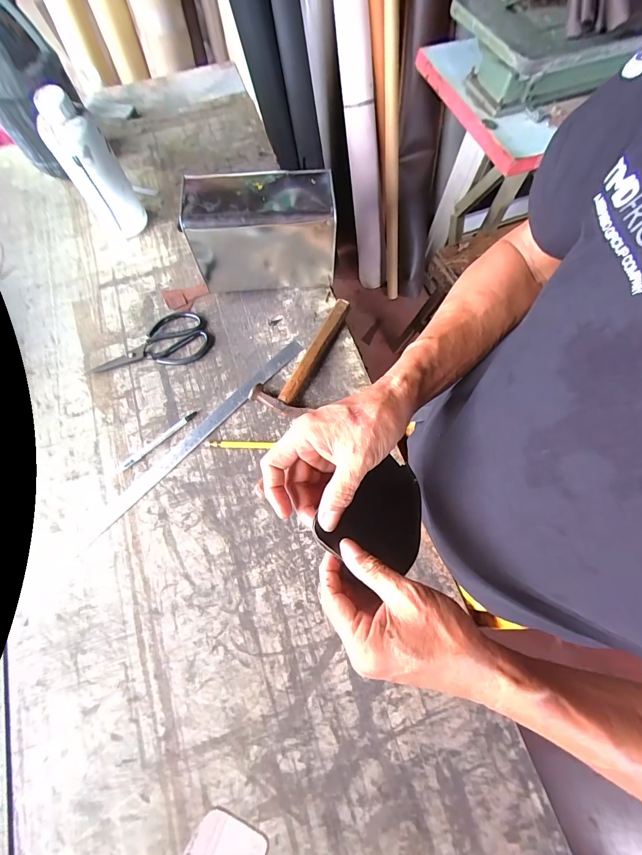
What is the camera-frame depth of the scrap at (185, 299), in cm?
65.1
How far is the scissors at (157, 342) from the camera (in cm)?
61.3
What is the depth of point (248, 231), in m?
0.548
